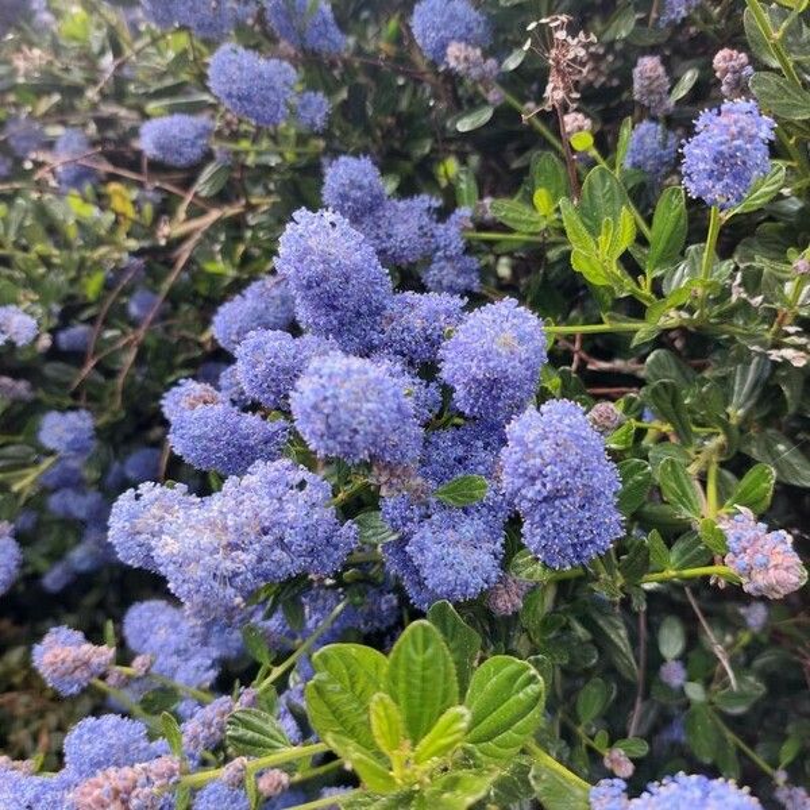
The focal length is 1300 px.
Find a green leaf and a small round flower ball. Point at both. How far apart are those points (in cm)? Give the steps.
Green leaf: at (421, 678), depth ≈ 27.0 cm
Small round flower ball: at (560, 483), depth ≈ 29.5 cm
Gap in the image plane ≈ 5.0 cm
Depth gap = 29.5 - 27.0 = 2.5 cm
Straight-line distance = √(gap in the image plane² + depth gap²) = √(5.0² + 2.5²) = 5.6 cm
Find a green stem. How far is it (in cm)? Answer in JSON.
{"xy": [258, 763], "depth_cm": 31.2}
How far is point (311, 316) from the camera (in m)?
0.329
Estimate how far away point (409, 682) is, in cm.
27.1
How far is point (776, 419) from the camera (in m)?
0.382
